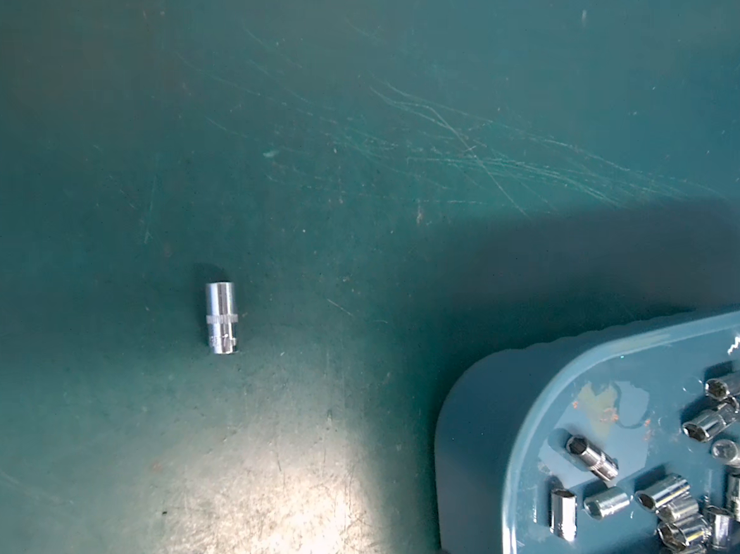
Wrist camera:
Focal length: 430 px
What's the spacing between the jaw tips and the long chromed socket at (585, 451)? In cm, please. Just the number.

18.1

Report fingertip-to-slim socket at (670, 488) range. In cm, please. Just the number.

24.3

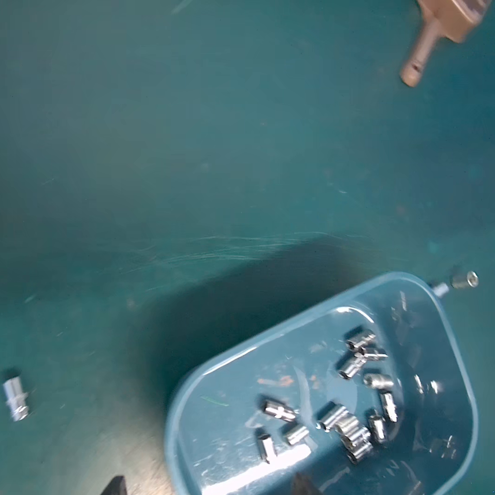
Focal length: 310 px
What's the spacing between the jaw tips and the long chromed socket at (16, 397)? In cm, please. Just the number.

17.2

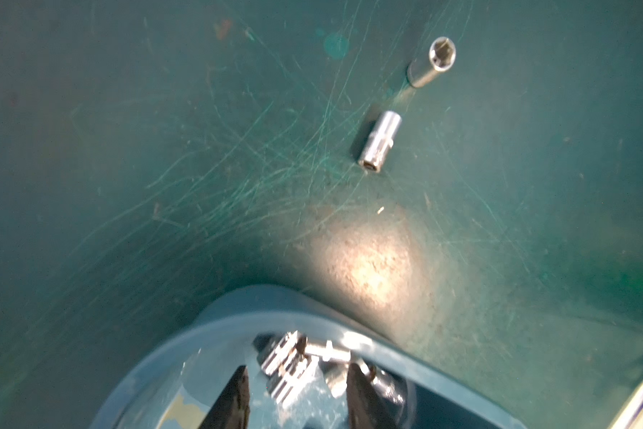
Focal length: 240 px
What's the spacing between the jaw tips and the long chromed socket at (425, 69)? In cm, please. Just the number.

13.9

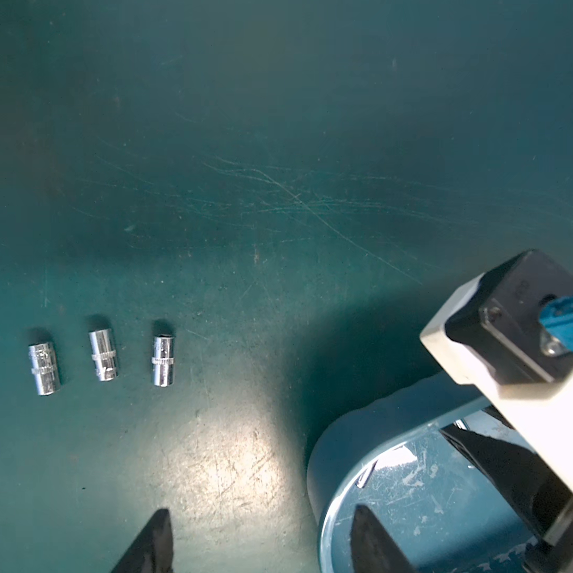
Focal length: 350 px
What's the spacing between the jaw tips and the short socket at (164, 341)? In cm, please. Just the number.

11.3

